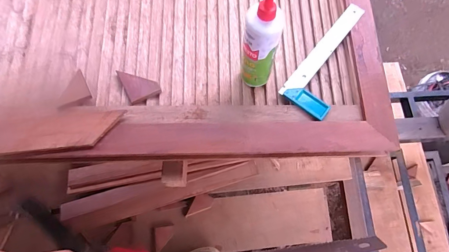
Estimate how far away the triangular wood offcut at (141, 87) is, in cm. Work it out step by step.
Edge pixels: (116, 71), (161, 92)
Real size ≈ 10.7 cm
Size in pixels = √((161 − 116)² + (92 − 71)²) = 50 px
Focal length ≈ 290 px
Distance from the camera = focal length × real size / size in pixels = 290 × 10.7 / 50 = 62.1 cm
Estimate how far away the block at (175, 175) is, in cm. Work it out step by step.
Edge pixels: (174, 160), (174, 187)
Real size ≈ 6.0 cm
Size in pixels = 187 − 160 = 27 px
Distance from the camera = focal length × real size / size in pixels = 290 × 6.0 / 27 = 64.4 cm
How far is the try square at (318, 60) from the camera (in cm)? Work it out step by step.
Edge pixels: (363, 10), (293, 104)
Real size ≈ 27.0 cm
Size in pixels = √((363 − 293)² + (104 − 10)²) = 117 px
Distance from the camera = focal length × real size / size in pixels = 290 × 27.0 / 117 = 66.9 cm
